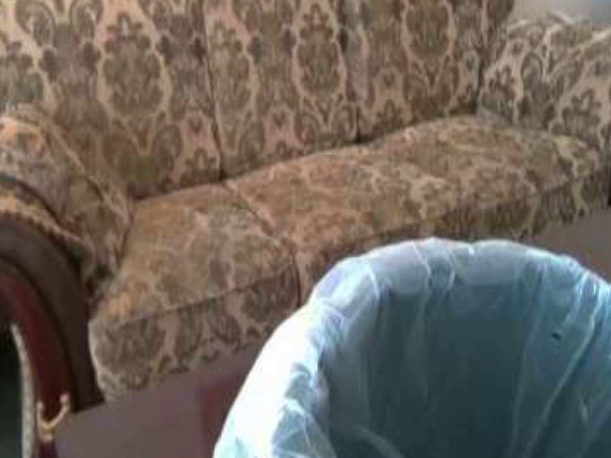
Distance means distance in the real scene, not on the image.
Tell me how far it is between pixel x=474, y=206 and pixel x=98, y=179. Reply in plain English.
Straight line: 1.07 m.

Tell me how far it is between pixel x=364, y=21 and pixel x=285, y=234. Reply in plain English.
Straight line: 0.86 m.

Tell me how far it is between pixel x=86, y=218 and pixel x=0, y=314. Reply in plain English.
Straight line: 0.28 m.

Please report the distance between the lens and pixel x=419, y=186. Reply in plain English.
Estimated at 1.71 m.

